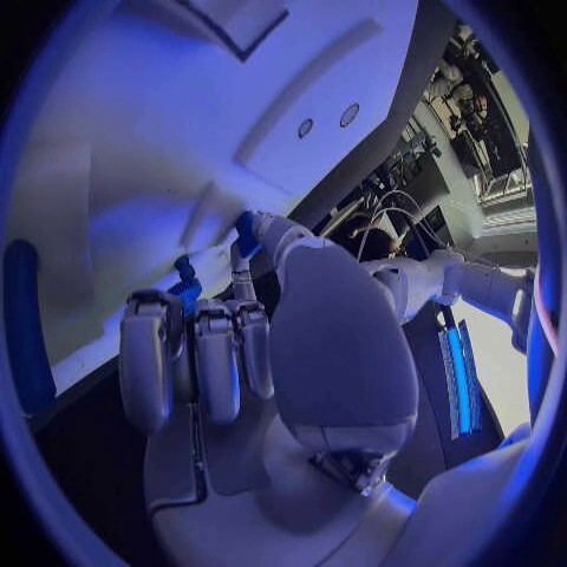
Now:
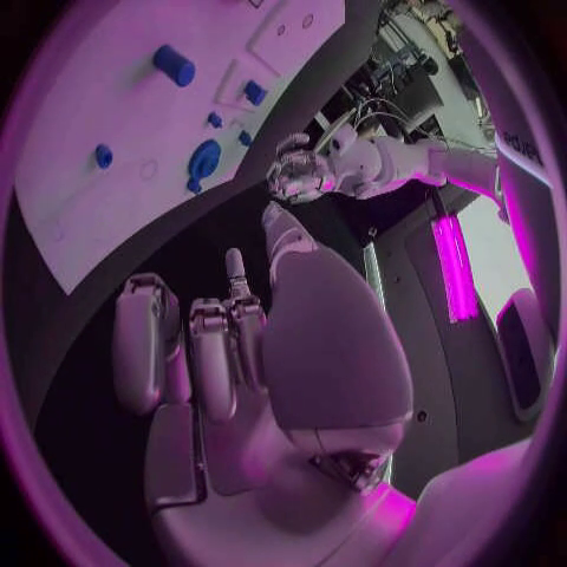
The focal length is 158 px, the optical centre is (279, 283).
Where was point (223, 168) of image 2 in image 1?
[211, 290]
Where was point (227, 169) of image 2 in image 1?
[216, 288]
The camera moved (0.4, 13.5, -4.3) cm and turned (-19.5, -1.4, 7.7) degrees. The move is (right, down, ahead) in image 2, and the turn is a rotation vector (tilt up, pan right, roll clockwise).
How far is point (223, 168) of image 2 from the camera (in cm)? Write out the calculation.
Same point in image 1: (211, 290)
Lens distortion: too large to triangulate
Depth ≈ 29.3 cm
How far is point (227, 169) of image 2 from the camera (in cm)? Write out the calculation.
Same point in image 1: (216, 288)
Lens distortion: too large to triangulate
Depth ≈ 31.1 cm
